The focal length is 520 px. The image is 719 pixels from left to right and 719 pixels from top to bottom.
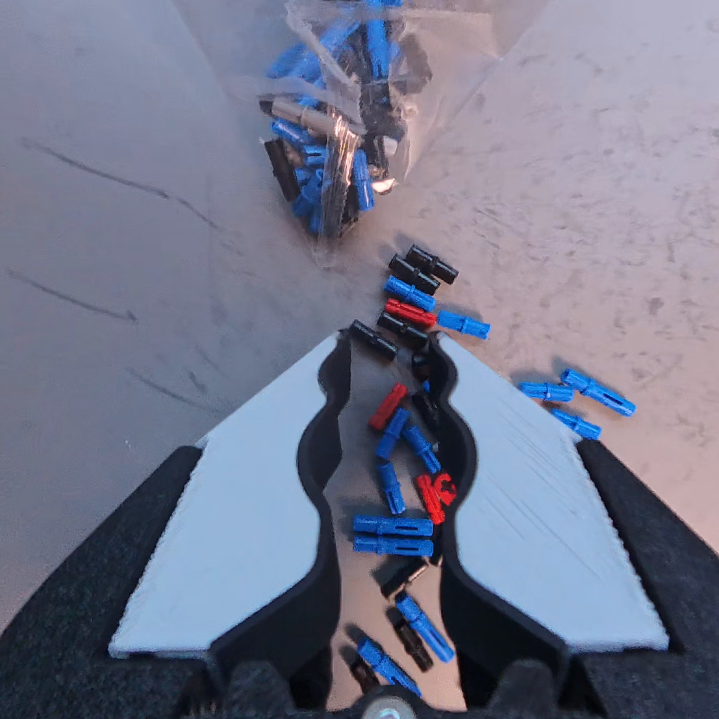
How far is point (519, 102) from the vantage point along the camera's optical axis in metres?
0.162

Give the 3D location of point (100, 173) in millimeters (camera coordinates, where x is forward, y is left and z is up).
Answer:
(161, 74, 53)

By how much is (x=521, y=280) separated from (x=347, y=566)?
102 mm

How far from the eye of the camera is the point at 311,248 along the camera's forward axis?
0.524 feet

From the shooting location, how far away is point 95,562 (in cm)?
7.4

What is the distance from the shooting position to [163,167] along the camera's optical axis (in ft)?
0.527

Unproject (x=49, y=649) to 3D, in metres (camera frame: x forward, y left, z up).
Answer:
(0.063, 0.037, -0.035)

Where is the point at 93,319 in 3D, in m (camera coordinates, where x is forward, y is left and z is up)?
(0.159, 0.076, 0.011)

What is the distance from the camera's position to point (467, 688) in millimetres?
153

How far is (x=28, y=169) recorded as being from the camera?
160 millimetres

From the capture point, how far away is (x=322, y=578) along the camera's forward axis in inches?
2.76

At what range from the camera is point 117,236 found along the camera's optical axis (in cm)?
16.0

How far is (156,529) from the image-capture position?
79 millimetres
